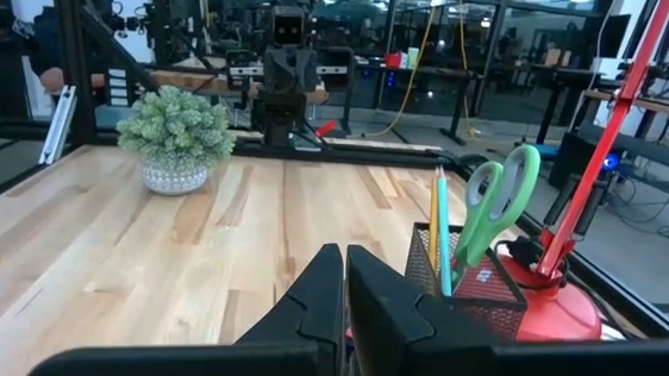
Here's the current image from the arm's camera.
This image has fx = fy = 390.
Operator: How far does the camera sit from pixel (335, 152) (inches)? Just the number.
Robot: 30.4
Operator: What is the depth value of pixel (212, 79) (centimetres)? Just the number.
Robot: 167.1
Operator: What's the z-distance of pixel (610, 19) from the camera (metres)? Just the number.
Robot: 3.558
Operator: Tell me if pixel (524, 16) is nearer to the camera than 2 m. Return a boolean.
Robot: false
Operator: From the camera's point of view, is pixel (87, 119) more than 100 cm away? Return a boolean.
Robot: false
